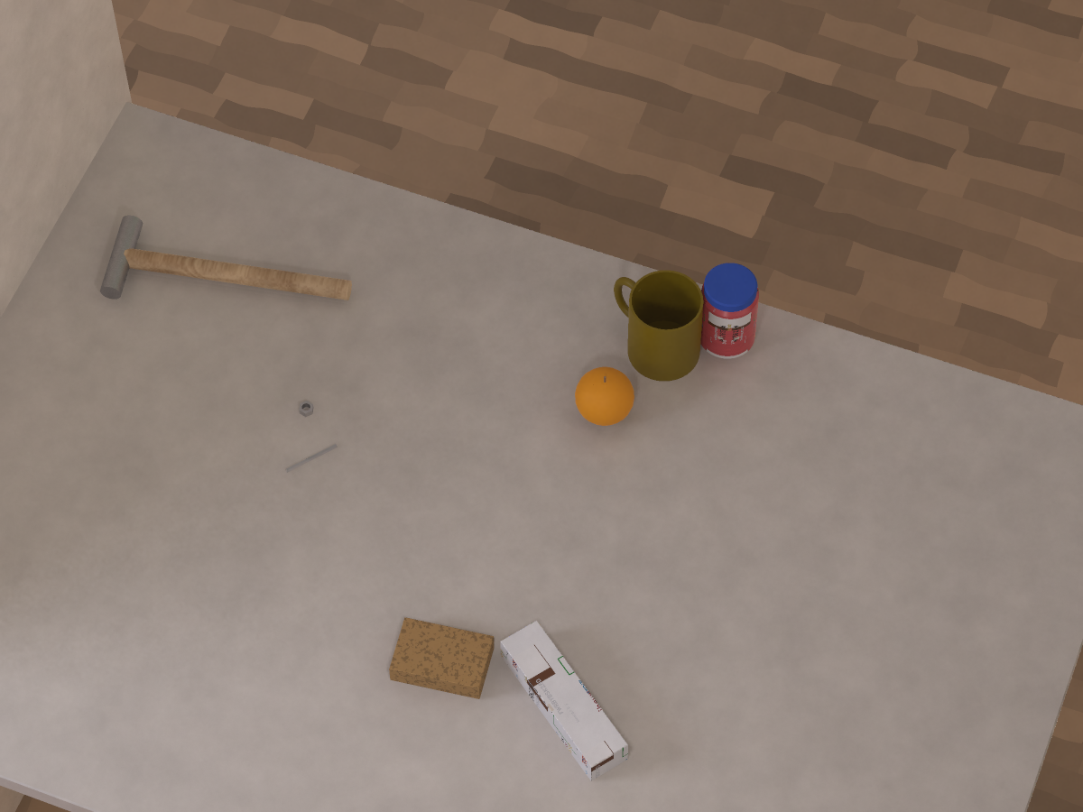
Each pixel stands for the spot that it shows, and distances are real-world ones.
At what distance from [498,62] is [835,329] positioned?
1523 millimetres

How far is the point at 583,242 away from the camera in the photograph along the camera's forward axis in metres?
4.925

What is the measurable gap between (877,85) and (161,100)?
119.9 centimetres

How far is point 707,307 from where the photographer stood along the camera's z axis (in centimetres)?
364.5

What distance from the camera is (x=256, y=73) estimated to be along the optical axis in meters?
5.113

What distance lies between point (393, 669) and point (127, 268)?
663 mm

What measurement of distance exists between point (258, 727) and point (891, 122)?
200.7 cm

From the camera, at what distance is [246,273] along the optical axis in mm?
3765

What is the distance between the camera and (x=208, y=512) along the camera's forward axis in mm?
3613

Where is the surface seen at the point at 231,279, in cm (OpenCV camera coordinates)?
(-38.4, -15.7, 376.9)

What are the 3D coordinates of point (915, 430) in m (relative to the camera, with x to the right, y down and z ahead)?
(0.451, 0.030, 3.665)

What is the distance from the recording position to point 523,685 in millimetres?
3480

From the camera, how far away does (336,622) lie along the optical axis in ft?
11.595

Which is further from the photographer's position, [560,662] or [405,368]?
[405,368]

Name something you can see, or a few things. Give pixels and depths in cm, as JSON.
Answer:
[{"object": "hammer", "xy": [207, 269], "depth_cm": 377.0}]

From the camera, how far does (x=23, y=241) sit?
3754 millimetres

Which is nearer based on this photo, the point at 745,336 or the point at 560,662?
the point at 560,662

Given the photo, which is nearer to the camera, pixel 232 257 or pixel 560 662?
pixel 560 662
